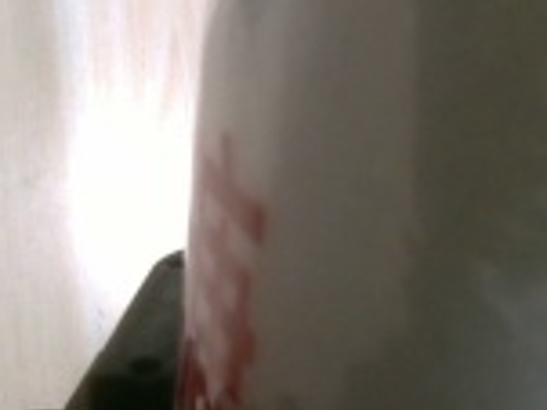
- nearer the camera? point [342, 215] or point [74, 342]
- Point [342, 215]
- Is it point [19, 281] or point [157, 74] that's closer to the camera?
- Point [19, 281]
- Please tell me the depth of point [382, 386] as seen from the camera. No need to be exact. Write numbers in words.
- Two inches
